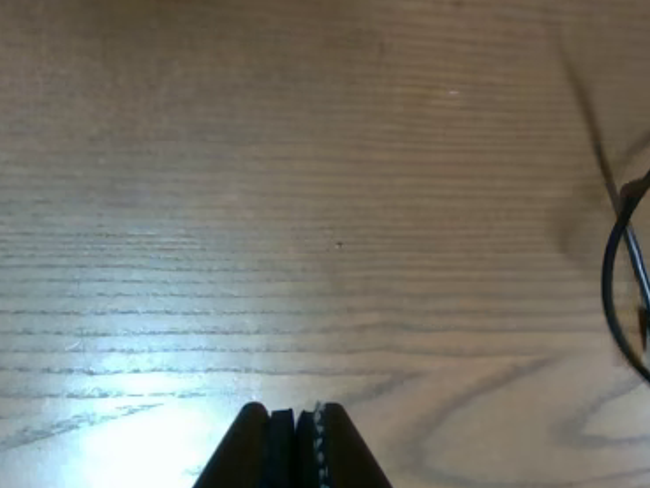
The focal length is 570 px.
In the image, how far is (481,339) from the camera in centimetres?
28.1

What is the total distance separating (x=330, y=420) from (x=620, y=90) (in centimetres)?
25.6

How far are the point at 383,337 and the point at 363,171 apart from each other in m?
0.076

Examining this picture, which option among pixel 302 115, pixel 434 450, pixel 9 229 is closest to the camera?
pixel 9 229

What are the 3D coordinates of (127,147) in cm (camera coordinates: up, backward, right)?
(3.5, -20.4, -7.2)

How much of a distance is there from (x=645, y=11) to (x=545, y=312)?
0.490 ft

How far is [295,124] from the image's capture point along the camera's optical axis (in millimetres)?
224

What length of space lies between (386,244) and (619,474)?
0.214m

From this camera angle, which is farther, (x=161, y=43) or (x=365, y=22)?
(x=365, y=22)

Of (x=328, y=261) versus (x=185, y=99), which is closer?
(x=185, y=99)

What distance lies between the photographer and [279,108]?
0.220 m

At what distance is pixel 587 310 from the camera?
30.0cm

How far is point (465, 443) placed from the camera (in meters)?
0.292

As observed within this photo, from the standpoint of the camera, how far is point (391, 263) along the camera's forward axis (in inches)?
9.97

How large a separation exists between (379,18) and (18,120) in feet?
0.459

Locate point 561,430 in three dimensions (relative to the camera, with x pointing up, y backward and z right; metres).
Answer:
(-0.100, -0.314, 0.126)

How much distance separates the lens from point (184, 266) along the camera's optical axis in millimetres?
221

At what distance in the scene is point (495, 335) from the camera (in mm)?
283

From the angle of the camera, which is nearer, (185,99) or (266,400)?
(185,99)

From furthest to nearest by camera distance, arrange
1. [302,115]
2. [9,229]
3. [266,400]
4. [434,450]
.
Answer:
[434,450] > [266,400] > [302,115] > [9,229]

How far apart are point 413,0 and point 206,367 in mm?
170

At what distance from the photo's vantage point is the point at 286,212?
9.09 inches

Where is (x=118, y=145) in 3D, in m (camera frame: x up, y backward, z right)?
(0.036, -0.203, -0.075)
